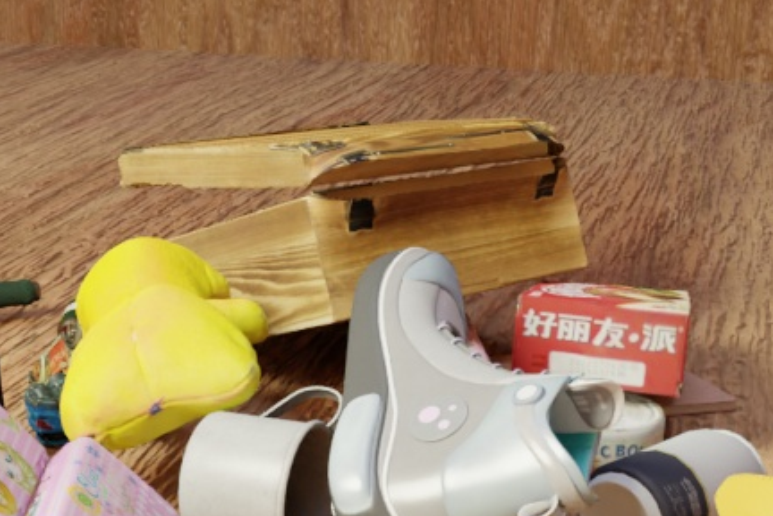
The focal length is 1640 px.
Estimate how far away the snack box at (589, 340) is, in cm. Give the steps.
Edge pixels: (513, 330), (688, 345)
Real span ≈ 12.8 cm
Span in the image = √((688 − 513)² + (345 − 330)²) = 176 px
Distance from the camera = focal length × real span ÷ span in the image = 1640 × 12.8 ÷ 176 = 119.3 cm
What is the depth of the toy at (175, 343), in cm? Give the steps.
Edge pixels: (137, 237), (137, 446)
Real span ≈ 13.5 cm
Span in the image = 446 − 237 = 209 px
Distance from the camera = focal length × real span ÷ span in the image = 1640 × 13.5 ÷ 209 = 105.9 cm
